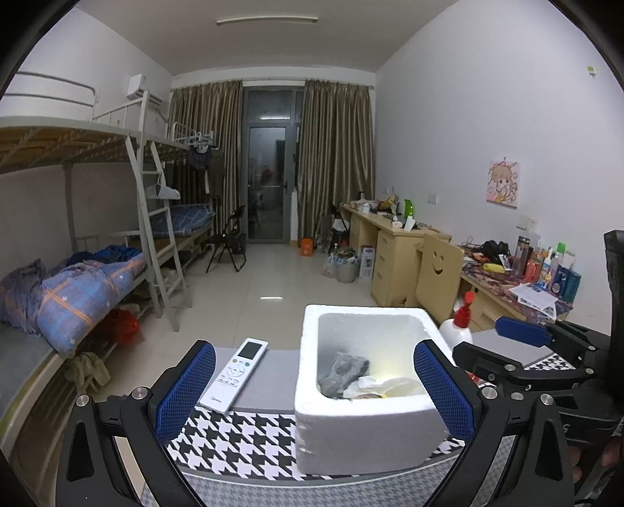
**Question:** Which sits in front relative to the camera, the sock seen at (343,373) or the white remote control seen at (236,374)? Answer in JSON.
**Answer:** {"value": "sock"}

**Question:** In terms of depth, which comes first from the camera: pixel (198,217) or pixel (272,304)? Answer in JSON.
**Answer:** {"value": "pixel (272,304)"}

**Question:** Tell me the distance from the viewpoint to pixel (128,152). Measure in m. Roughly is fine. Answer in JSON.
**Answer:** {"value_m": 1.1}

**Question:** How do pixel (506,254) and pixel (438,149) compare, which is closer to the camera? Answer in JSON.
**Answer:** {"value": "pixel (506,254)"}

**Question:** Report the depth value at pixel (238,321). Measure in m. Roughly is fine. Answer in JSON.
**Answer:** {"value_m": 1.8}

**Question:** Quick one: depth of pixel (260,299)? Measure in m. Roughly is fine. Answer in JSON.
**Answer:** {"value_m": 2.2}

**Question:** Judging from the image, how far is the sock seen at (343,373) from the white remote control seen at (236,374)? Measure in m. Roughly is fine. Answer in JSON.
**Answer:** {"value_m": 0.2}

